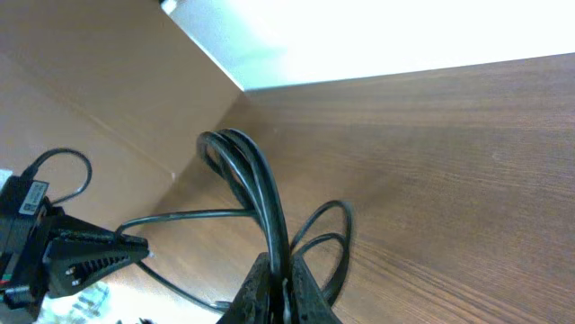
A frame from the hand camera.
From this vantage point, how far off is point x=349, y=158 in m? 0.582
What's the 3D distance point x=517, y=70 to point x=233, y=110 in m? 0.853
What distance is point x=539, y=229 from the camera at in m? 0.333
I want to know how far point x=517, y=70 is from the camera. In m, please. 0.470
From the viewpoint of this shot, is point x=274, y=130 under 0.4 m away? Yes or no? No
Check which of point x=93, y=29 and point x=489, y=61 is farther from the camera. point x=93, y=29
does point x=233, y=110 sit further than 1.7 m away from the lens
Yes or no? No
